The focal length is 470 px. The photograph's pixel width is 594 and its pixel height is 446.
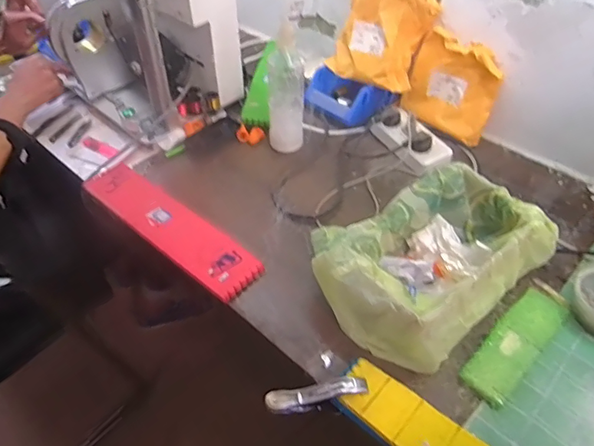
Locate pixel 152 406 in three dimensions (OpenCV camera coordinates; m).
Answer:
(-0.351, 0.444, 1.142)

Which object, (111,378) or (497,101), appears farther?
(111,378)

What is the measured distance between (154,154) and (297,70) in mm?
303

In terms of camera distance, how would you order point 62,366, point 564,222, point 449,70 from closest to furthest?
point 564,222, point 449,70, point 62,366

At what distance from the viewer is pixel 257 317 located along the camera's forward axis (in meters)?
0.622

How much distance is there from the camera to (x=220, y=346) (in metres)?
1.229

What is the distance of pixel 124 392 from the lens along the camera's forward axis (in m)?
1.126

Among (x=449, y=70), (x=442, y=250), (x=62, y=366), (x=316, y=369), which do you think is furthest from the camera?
(x=62, y=366)

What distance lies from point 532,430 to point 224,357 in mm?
836

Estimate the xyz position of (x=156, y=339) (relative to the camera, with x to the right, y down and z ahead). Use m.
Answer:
(-0.362, 0.299, 1.212)

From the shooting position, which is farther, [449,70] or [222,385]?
[222,385]

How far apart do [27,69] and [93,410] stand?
764 millimetres

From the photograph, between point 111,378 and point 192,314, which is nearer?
point 111,378

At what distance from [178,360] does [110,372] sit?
164mm

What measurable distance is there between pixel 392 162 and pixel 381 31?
0.230 metres

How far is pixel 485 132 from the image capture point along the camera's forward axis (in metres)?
0.889

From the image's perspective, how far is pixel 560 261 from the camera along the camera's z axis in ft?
2.266

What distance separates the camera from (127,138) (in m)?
0.871

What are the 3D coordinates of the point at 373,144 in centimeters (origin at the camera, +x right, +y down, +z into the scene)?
(14.2, -14.7, 88.0)

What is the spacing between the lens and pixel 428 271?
607 mm

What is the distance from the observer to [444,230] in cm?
64.5

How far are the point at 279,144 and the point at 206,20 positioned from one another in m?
0.240

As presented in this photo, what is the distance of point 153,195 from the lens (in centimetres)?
76.8
